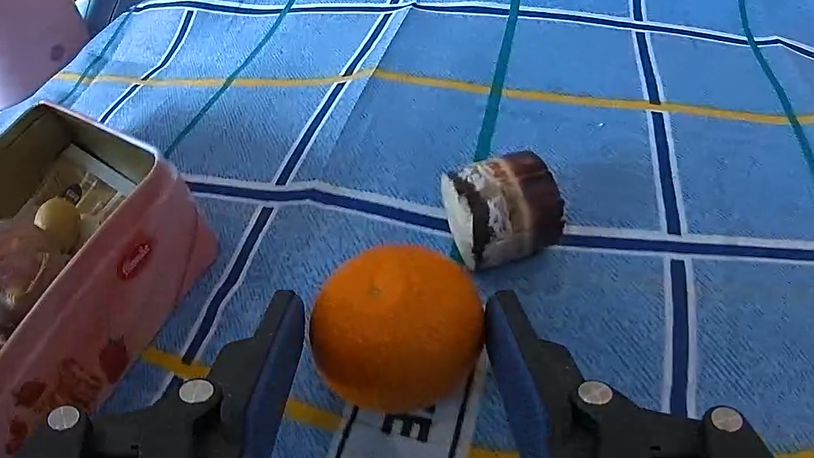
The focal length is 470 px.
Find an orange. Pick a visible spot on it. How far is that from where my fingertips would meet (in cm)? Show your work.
Where the fingertips would meet: at (395, 309), depth ≈ 12.9 cm
Orange: at (396, 321), depth ≈ 10.5 cm
Ahead = object depth - fingertip depth = 10.5 - 12.9 = -2.4 cm
Right of the fingertips ≈ 0.0 cm
Down from the fingertips ≈ -0.4 cm
Straight-line distance = √(ahead² + right² + down²) = √((-2.4)² + 0.0² + (-0.4)²) = 2.4 cm
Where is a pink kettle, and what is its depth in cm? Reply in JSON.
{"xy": [17, 26], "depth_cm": 29.7}
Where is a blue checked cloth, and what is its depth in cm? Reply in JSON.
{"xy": [766, 249], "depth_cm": 12.8}
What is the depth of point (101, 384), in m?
0.129
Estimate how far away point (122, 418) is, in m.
0.069
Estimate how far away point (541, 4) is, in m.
0.258
